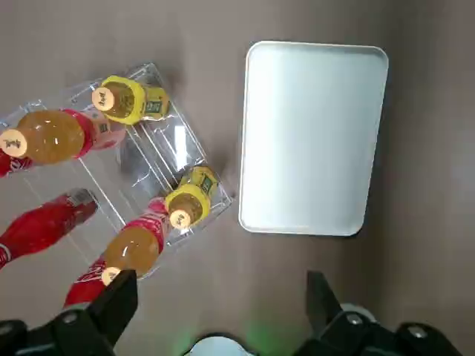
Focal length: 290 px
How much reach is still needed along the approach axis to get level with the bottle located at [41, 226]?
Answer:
18.9 cm
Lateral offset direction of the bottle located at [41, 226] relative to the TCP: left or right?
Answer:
left
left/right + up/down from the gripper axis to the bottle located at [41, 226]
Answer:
left 23.7 cm / down 2.9 cm
